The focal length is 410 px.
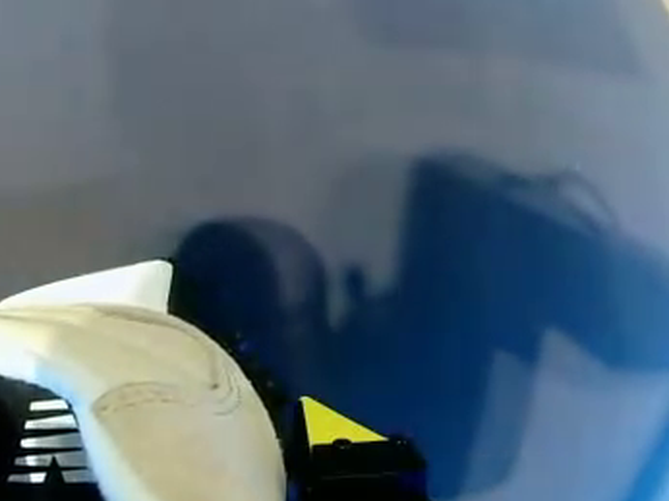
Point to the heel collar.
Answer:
(184, 455)

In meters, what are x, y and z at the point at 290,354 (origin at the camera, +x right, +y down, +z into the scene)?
(-0.018, 0.044, 0.167)

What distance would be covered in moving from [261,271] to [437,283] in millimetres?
85

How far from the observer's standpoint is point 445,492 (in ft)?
0.608

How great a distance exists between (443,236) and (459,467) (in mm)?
122

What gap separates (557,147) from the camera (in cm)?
23.7

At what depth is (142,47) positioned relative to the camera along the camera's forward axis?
15.9cm

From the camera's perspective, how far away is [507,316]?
20.6 centimetres

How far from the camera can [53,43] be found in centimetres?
14.4

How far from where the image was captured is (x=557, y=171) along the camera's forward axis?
23.4cm

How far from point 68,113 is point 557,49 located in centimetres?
33.1

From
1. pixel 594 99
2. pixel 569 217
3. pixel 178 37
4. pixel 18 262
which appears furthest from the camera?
pixel 594 99

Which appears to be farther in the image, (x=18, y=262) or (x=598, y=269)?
(x=598, y=269)

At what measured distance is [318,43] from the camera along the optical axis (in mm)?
188

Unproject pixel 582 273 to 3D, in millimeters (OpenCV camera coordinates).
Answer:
(165, 15, 232)

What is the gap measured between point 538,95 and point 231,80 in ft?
0.657

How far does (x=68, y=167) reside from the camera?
0.143 meters
